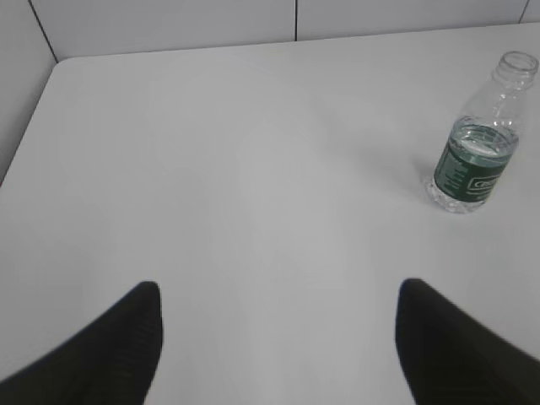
Taking depth into account, the spot at (379, 374) and the spot at (52, 98) are 57.3 centimetres apart.
Between the spot at (38, 220) and the spot at (240, 119), the greater distance from the camera belongs to the spot at (240, 119).
As the crow flies, the spot at (321, 197) to the spot at (205, 32) is 39.4 centimetres.
From the lens, the spot at (70, 74) is about 66.2 centimetres away.
